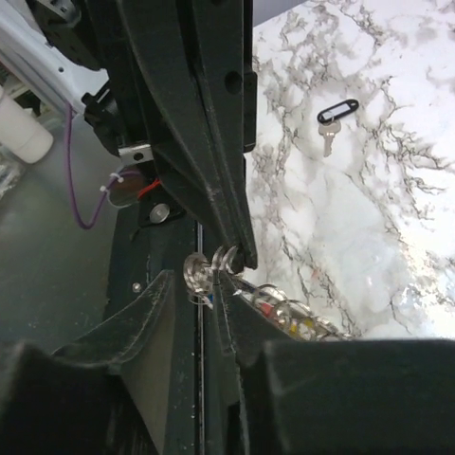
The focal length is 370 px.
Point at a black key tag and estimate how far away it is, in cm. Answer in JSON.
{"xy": [345, 108], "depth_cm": 43.4}
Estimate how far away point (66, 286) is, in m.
0.507
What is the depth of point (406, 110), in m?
0.394
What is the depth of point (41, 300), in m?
0.517
